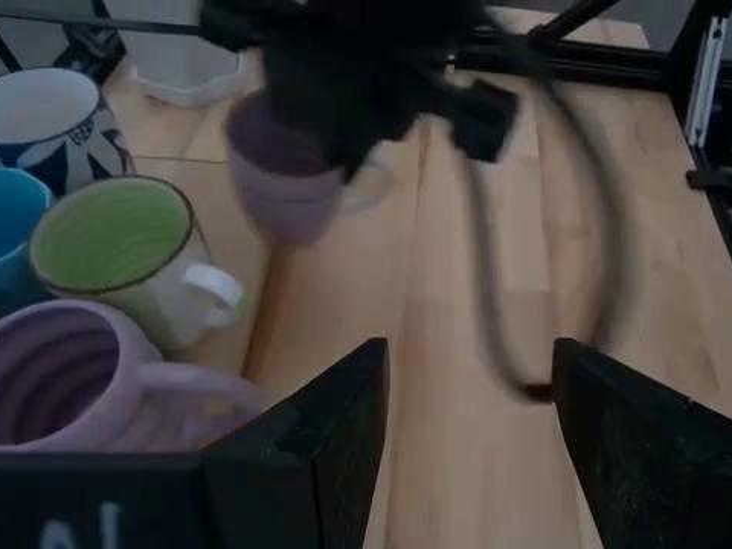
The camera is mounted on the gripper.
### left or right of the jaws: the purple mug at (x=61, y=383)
Left.

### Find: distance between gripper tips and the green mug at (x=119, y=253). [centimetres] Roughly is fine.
About 30 centimetres.

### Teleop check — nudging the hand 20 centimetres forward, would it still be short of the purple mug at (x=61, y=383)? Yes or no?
No.

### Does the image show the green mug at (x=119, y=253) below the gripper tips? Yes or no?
No.

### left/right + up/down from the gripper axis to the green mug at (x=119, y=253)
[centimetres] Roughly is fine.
21 centimetres to the left, then 4 centimetres down.

